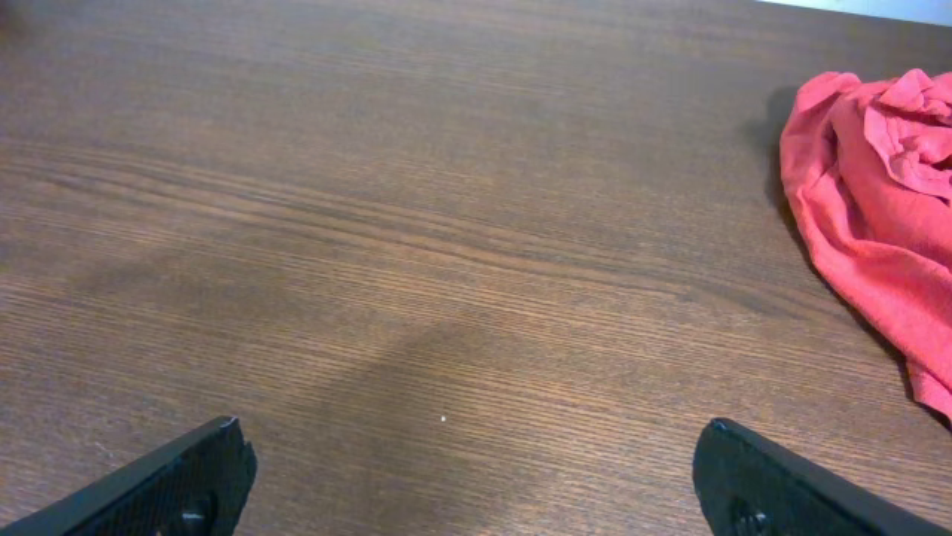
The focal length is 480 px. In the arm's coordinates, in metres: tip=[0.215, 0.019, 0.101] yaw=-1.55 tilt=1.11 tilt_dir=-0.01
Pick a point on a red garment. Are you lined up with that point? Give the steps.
Red garment: pixel (878, 164)
Going straight down, the gripper lands: below the image
Gap right in the image ≈ 0.228 m
Gap up in the image ≈ 0.180 m
Image right, in the arm's axes = (cos(yaw), sin(yaw)) = (cos(-1.55), sin(-1.55)) = (0.021, -1.000)
Image up, in the arm's axes = (-sin(yaw), cos(yaw)) = (1.000, 0.021)
Move = gap right * image right + gap up * image up = 0.228 * (0.021, -1.000) + 0.180 * (1.000, 0.021) = (0.185, -0.224) m
Goal = tip + move = (0.215, 0.019) + (0.185, -0.224) = (0.400, -0.205) m
Distance to move = sqrt(0.185^2 + (-0.224)^2) = 0.291 m
Lined up (within 0.02 m)? 0.291 >= 0.02, so no
